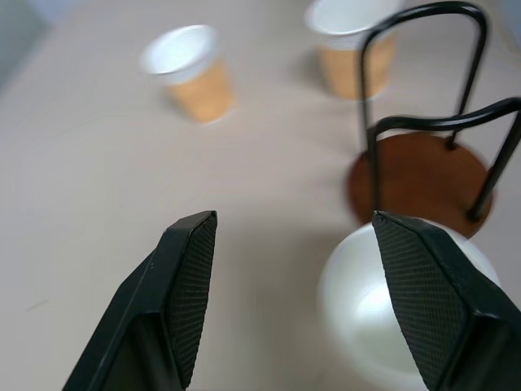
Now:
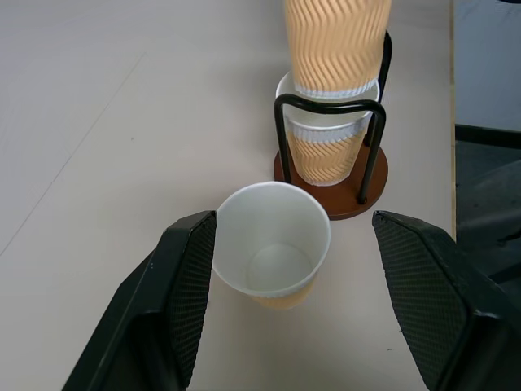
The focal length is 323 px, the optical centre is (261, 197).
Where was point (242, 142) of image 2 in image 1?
[296, 176]
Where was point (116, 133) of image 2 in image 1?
[151, 198]
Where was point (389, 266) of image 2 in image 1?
on the gripper
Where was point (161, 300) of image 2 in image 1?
on the gripper
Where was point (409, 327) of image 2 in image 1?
on the gripper
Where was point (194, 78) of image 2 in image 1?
[219, 118]
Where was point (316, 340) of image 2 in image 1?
out of view
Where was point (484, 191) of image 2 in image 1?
out of view
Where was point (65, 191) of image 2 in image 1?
[112, 275]
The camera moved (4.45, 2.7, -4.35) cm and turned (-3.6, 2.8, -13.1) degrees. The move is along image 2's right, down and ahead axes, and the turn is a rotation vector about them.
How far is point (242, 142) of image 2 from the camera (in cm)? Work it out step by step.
Match in image 1: (296, 176)
Lens distortion: small
With the camera's turn undone = (296, 176) rotated by (3.6, -2.8, 13.1) degrees = (287, 163)
Disparity in x = 287 - 242 = 45 px
Pixels from centre = 287 - 261 = 26 px
Depth = (focal length · move right - pixels from centre · move ahead) / disparity = (323 · 4.45 - 26 · (-4.35)) / 45 = (1437.35 - (-113.1)) / 45 = 1550.45 / 45 = 34.5 cm
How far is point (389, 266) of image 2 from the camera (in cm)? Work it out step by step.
Match in image 1: it moves with the camera, so can't triangulate
Depth by eye ≈ 9.6 cm
